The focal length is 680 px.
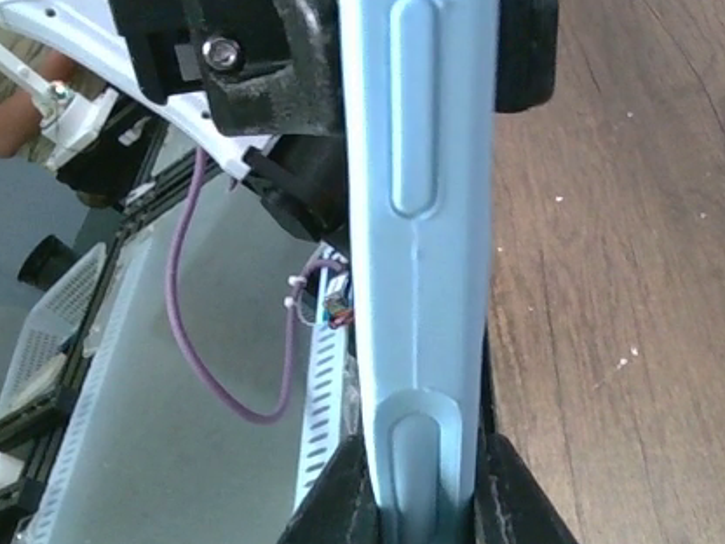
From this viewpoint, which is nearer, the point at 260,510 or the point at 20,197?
the point at 260,510

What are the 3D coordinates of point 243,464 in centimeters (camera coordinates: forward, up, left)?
(55.2, -15.1, 9.3)

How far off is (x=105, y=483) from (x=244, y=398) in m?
0.189

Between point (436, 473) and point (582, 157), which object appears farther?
point (582, 157)

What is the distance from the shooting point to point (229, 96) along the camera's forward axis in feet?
0.421

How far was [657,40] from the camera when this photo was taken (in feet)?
1.599

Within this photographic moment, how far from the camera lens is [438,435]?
0.071m

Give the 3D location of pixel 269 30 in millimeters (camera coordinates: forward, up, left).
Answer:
(123, 44, 17)

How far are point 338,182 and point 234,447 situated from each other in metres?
0.245

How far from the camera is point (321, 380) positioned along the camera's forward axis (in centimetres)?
54.0

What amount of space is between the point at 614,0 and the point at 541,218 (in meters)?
0.224

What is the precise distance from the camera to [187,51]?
160mm

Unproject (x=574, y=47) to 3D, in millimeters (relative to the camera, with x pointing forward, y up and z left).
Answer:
(552, 189, -179)

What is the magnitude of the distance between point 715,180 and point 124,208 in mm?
927

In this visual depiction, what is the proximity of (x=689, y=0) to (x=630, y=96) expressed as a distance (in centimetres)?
9.5

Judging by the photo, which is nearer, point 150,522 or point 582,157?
point 582,157

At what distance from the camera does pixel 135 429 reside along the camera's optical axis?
0.696m

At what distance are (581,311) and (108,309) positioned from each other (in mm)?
680

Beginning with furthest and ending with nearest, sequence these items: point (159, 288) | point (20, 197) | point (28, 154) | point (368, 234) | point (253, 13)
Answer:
point (20, 197)
point (28, 154)
point (159, 288)
point (253, 13)
point (368, 234)

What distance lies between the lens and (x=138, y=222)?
1.025 metres

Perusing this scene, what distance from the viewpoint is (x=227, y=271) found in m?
0.748

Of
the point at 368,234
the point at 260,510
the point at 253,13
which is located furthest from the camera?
the point at 260,510

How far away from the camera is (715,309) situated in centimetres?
35.1
